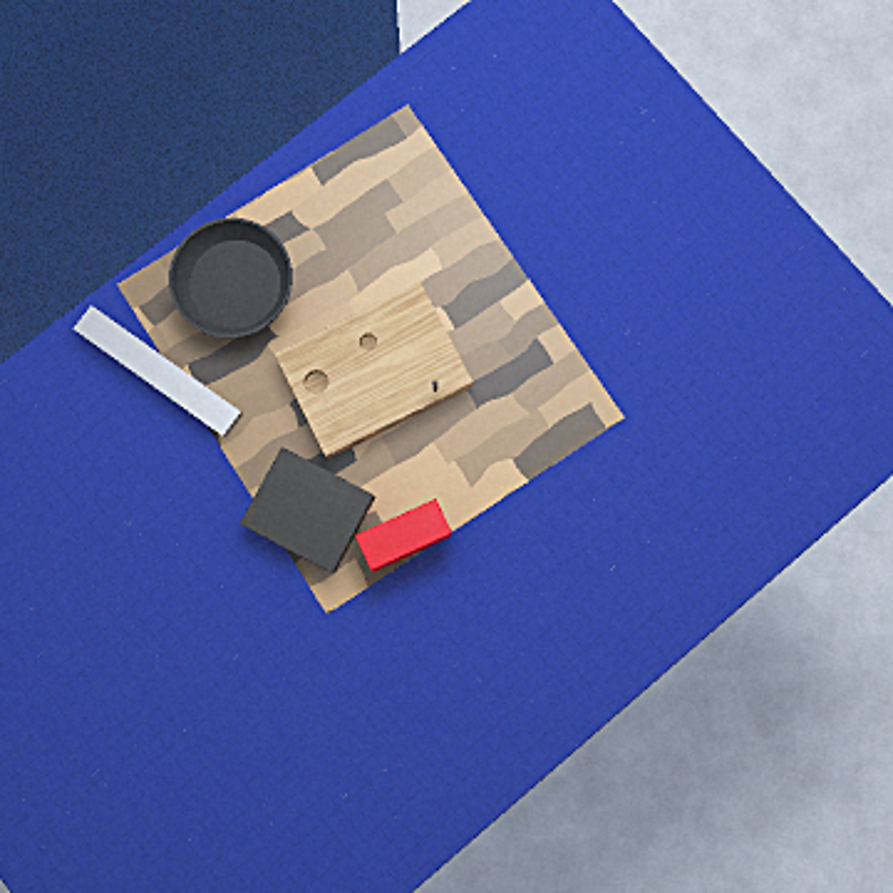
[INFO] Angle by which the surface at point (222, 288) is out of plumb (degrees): 90
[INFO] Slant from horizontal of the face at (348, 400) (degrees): 0
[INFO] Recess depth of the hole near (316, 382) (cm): 1
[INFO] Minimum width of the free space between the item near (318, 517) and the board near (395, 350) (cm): 1
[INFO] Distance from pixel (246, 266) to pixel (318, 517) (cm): 24
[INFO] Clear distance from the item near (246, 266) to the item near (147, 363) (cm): 4
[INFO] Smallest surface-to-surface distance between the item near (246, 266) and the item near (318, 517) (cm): 10
